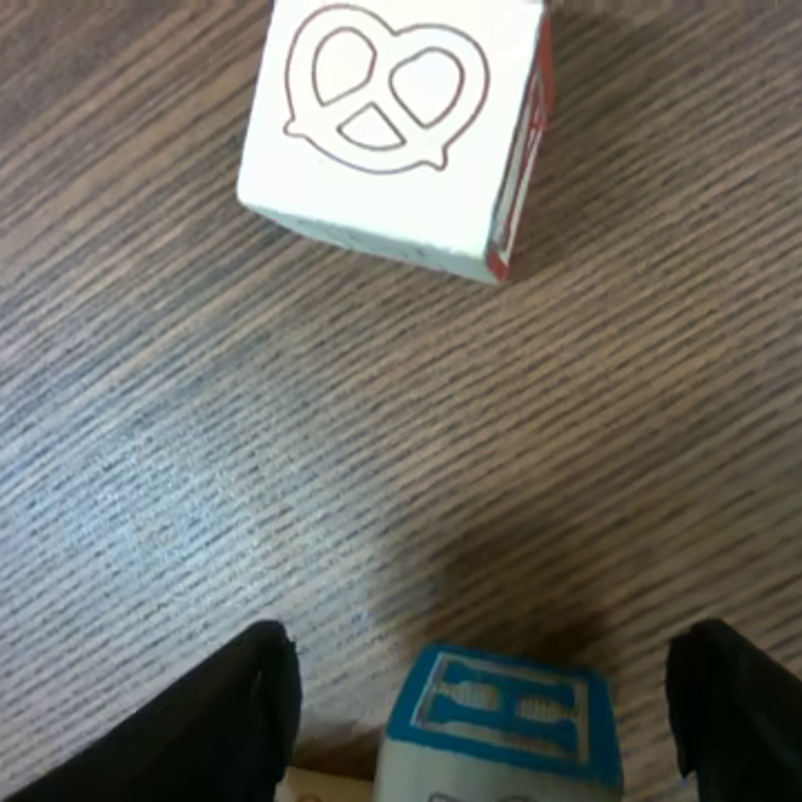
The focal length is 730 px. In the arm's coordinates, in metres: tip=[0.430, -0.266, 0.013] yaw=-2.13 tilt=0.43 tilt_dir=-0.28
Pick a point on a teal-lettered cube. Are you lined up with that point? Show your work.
Teal-lettered cube: pixel (504, 720)
Where the gripper would land: (504, 608)
Error right in the picture ≈ 0.002 m
Error up in the picture ≈ -0.008 m
Picture right, in the arm's axes = (cos(yaw), sin(yaw)) = (cos(-2.13), sin(-2.13)) = (-0.531, -0.848)
Picture up, in the arm's axes = (-sin(yaw), cos(yaw)) = (0.848, -0.531)
Move = error right · picture right + error up · picture up = 0.002 · (-0.531, -0.848) + (-0.008) · (0.848, -0.531) = (-0.008, 0.003) m
New position = tip + move = (0.430, -0.266) + (-0.008, 0.003) = (0.422, -0.263) m
Distance to move = √((-0.008)² + 0.003²) = 0.009 m
Lined up (within 0.02 m)? 0.009 < 0.02, so yes
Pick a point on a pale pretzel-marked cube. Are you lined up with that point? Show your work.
Pale pretzel-marked cube: pixel (399, 108)
Where the gripper would land: (504, 608)
Error right in the picture ≈ -0.009 m
Error up in the picture ≈ 0.067 m
Picture right, in the arm's axes = (cos(yaw), sin(yaw)) = (cos(-2.13), sin(-2.13)) = (-0.531, -0.848)
Picture up, in the arm's axes = (-sin(yaw), cos(yaw)) = (0.848, -0.531)
Move = error right · picture right + error up · picture up = -0.009 · (-0.531, -0.848) + 0.067 · (0.848, -0.531) = (0.062, -0.028) m
New position = tip + move = (0.430, -0.266) + (0.062, -0.028) = (0.492, -0.294) m
Distance to move = √(0.062² + (-0.028)²) = 0.068 m
Lined up (within 0.02 m)? 0.068 ≥ 0.02, so no
